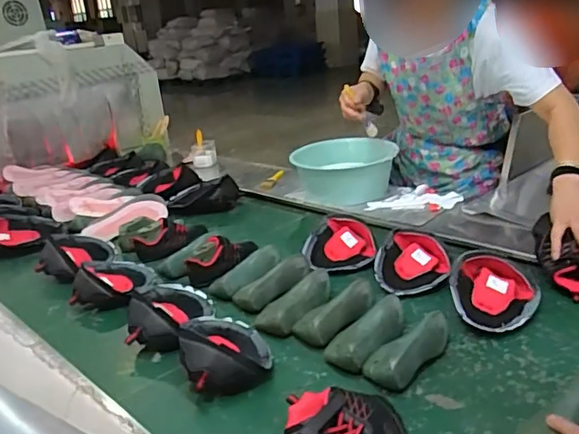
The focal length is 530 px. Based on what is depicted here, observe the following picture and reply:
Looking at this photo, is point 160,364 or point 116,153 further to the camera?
point 116,153

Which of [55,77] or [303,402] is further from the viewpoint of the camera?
[55,77]

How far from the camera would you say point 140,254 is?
1.362 meters

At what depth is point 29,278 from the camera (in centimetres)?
132.4

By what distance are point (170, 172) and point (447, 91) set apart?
0.995m

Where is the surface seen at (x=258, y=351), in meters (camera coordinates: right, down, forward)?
(-0.054, 0.234, 0.921)

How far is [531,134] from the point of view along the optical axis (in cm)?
148.3

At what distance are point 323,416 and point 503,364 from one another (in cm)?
32.7

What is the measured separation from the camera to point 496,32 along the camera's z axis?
120.6cm

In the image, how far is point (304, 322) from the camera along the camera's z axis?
0.941m

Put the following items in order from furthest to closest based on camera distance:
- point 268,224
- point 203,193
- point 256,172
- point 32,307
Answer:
point 256,172 → point 203,193 → point 268,224 → point 32,307

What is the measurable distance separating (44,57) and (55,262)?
1.121m

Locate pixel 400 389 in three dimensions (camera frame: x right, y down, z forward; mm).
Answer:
(166, 258, 795)

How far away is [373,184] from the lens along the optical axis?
151.5 cm

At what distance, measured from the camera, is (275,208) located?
1.621 meters

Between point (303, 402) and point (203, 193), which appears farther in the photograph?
point (203, 193)

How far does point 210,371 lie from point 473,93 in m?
0.988

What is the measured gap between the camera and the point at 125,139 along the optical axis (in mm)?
2340

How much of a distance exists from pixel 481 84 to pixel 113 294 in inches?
39.61

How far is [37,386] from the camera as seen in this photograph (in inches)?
29.82

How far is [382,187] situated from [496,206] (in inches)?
12.58

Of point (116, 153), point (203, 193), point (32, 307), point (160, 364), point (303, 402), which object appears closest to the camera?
point (303, 402)

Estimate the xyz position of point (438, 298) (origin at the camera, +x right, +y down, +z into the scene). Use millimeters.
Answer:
(292, 159, 1038)
